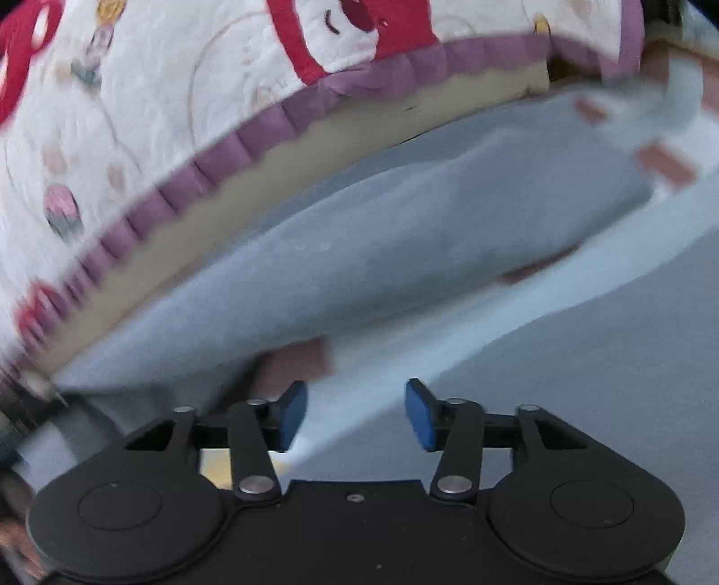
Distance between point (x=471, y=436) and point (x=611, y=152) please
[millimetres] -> 313
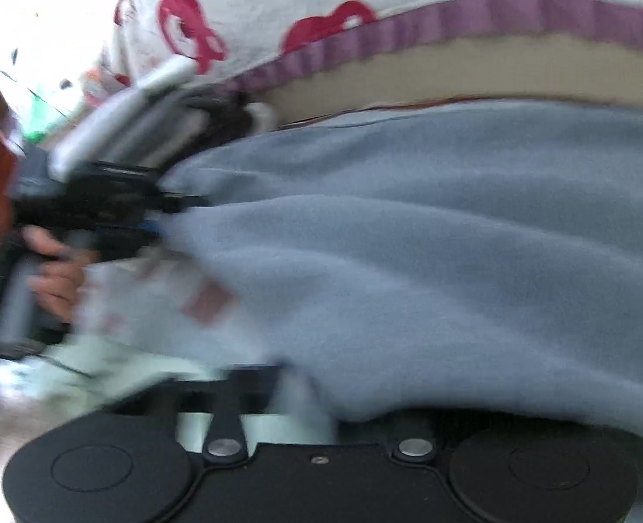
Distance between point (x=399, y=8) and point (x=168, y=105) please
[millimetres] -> 334
